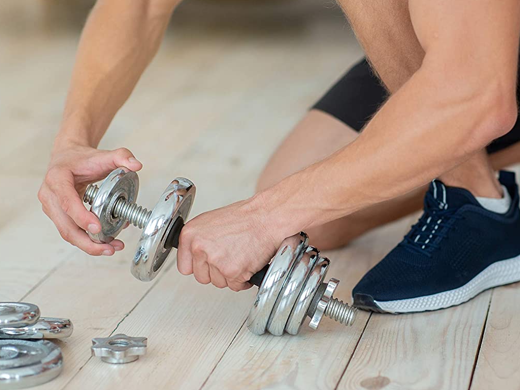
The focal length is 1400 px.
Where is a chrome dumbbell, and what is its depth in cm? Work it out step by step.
Position in the image: (274, 281)
Opposite edges: (86, 191), (353, 319)
Size in the image = √((353 − 86)² + (319 − 191)²) = 296 px
Real size ≈ 37.7 cm
Depth = focal length × real size ÷ size in the image = 1400 × 37.7 ÷ 296 = 178.3 cm
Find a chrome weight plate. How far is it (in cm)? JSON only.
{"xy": [4, 364], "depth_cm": 172.6}
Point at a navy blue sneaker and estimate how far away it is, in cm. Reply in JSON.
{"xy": [450, 254], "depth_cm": 199.5}
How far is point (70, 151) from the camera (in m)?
1.881
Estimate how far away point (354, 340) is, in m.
1.879
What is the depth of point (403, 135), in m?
1.679
